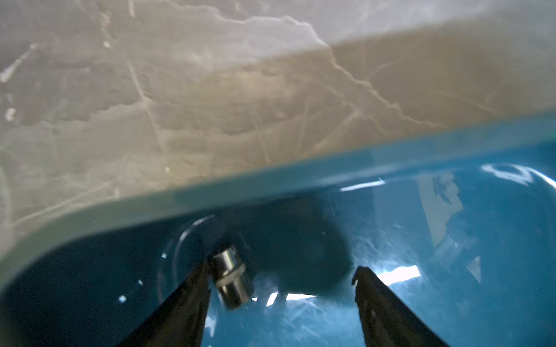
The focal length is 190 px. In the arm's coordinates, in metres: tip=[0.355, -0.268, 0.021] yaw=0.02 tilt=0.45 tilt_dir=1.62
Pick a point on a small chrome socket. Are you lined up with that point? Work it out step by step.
Small chrome socket: pixel (231, 276)
Where the gripper would land: (279, 269)
Gap right in the picture ≈ -0.023 m
Gap up in the picture ≈ 0.001 m
Picture right, in the arm's axes = (cos(yaw), sin(yaw)) = (cos(0.02), sin(0.02)) = (1.000, 0.020)
Picture up, in the arm's axes = (-sin(yaw), cos(yaw)) = (-0.020, 1.000)
Move = gap right × picture right + gap up × picture up = -0.023 × (1.000, 0.020) + 0.001 × (-0.020, 1.000) = (-0.023, 0.001) m
New position = tip + move = (0.355, -0.268) + (-0.023, 0.001) = (0.332, -0.267) m
Length of the move = √((-0.023)² + 0.001²) = 0.023 m
Lined up (within 0.02 m)? 0.023 ≥ 0.02, so no
